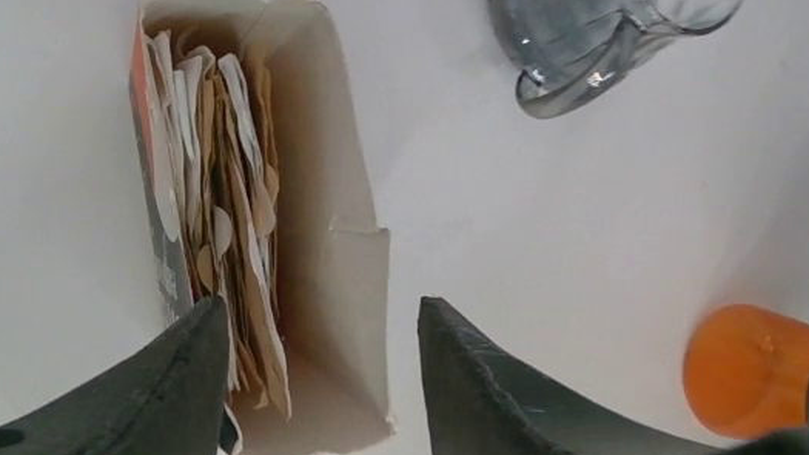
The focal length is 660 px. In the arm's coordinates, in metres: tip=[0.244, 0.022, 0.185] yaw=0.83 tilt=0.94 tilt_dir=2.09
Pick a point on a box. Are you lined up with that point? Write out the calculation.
Box: at (333, 244)
Where the gripper would land if it went straight down: (251, 289)
Offset right in the picture ≈ 0.031 m
Offset up in the picture ≈ 0.013 m
Picture right, in the arm's axes = (cos(yaw), sin(yaw)) = (cos(0.83), sin(0.83)) = (0.675, 0.738)
Picture up, in the arm's axes = (-sin(yaw), cos(yaw)) = (-0.738, 0.675)
Move = offset right * picture right + offset up * picture up = 0.031 * (0.675, 0.738) + 0.013 * (-0.738, 0.675) = (0.011, 0.032) m
New position = tip + move = (0.244, 0.022) + (0.011, 0.032) = (0.255, 0.054) m
Length of the move = sqrt(0.011^2 + 0.032^2) = 0.034 m
Lined up (within 0.02 m)? 0.034 >= 0.02, so no
